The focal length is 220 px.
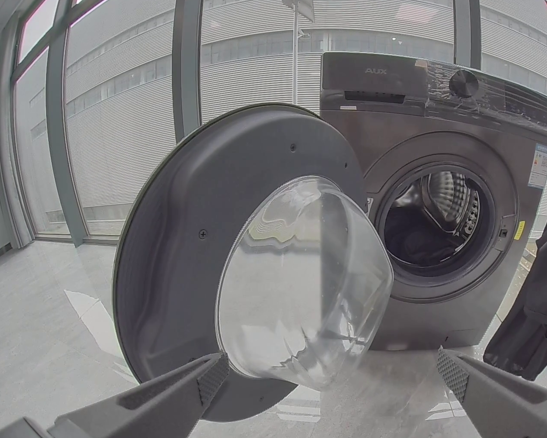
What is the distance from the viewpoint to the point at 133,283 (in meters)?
0.160

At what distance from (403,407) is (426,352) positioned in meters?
0.231

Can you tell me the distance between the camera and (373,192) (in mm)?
459

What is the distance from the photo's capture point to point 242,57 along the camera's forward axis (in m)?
1.122

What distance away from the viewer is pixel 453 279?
0.454 meters

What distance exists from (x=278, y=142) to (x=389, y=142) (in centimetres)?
30.5

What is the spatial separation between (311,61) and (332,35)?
17.7 cm

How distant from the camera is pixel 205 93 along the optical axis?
1.244 meters

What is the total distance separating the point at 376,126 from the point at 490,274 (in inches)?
20.07

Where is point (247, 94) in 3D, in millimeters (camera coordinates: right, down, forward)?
(-164, -683, 1184)

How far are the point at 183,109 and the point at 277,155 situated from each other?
118.2 cm

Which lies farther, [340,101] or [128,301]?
[340,101]

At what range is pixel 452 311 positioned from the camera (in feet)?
1.577

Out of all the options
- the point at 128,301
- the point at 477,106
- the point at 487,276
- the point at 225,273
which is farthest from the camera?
the point at 487,276

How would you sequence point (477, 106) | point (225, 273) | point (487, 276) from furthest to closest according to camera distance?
point (487, 276) > point (477, 106) > point (225, 273)

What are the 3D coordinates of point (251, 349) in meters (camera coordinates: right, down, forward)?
(-0.030, 0.145, 0.231)

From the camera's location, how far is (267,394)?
27.5cm

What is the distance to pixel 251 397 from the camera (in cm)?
24.9

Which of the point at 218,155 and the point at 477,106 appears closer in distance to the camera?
the point at 218,155

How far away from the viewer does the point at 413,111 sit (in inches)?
14.35

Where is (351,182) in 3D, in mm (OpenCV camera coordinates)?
(126, -62, 351)

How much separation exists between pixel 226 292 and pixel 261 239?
0.198ft

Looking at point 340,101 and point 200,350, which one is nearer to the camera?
point 200,350
